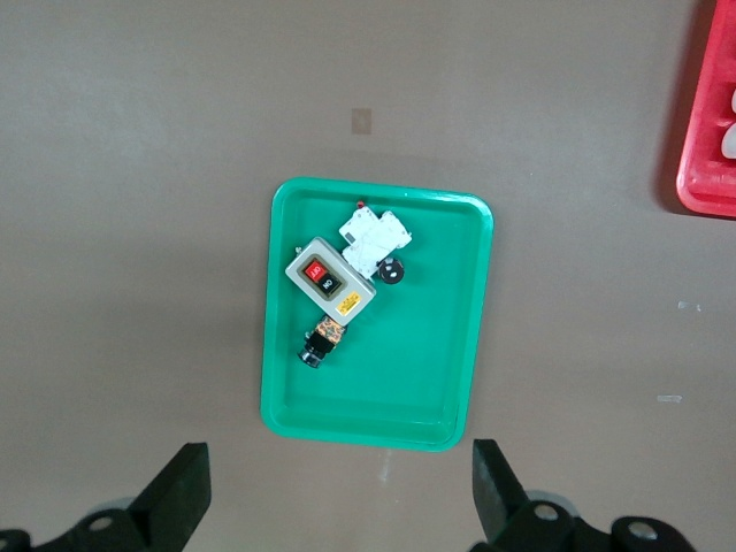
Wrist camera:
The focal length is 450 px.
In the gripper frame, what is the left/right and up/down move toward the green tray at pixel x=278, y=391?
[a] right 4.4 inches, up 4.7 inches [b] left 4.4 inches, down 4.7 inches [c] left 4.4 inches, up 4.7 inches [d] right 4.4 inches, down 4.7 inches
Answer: b
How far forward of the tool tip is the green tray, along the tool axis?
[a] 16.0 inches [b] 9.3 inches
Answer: a
